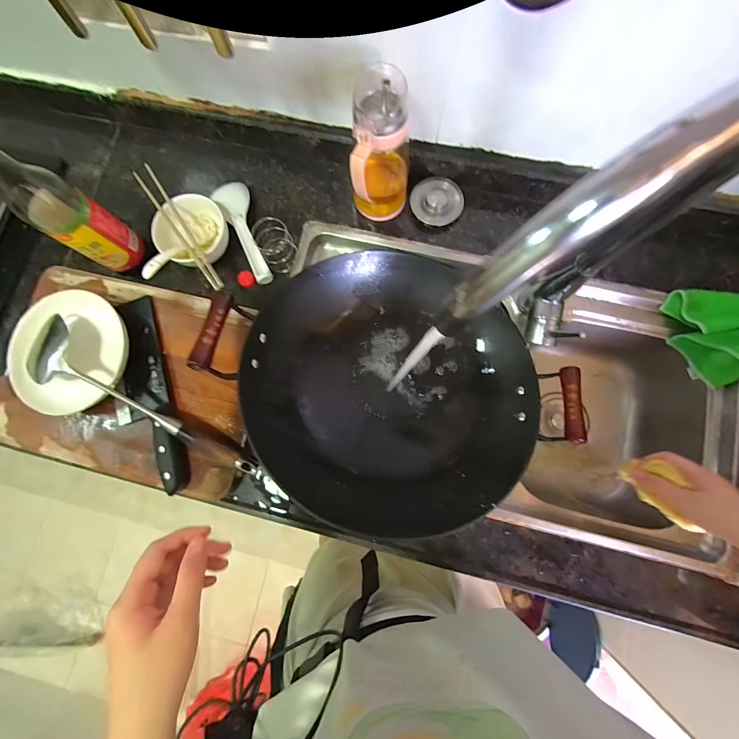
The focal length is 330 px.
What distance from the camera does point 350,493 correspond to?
1.500 ft

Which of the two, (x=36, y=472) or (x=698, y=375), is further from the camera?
(x=36, y=472)

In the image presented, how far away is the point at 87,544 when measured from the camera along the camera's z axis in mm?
1201

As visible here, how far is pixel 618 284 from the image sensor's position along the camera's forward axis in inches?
21.13

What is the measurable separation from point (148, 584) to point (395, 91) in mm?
538

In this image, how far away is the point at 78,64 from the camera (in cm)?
54.2

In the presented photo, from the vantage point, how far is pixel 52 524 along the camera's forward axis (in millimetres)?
1203

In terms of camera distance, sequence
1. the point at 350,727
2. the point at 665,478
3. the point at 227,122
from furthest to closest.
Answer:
1. the point at 227,122
2. the point at 665,478
3. the point at 350,727

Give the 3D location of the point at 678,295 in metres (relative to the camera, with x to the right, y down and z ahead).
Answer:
(0.482, -0.116, 0.518)

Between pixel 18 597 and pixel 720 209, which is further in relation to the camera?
pixel 18 597

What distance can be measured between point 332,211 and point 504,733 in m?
0.623

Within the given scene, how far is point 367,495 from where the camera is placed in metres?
0.461

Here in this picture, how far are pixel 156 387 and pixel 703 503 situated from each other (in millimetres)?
675

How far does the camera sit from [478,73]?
0.406m

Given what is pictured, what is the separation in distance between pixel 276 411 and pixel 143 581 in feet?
0.834

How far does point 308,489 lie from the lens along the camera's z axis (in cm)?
45.0

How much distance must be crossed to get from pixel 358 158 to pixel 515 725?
52.9cm

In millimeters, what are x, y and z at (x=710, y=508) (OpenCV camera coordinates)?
(350, 142, 341)

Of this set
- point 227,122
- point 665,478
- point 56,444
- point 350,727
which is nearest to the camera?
point 350,727

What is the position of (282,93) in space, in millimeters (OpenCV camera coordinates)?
(-126, -404, 484)

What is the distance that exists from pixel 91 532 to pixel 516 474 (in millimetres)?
1500

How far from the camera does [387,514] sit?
0.459m

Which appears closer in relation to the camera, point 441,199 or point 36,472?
point 441,199
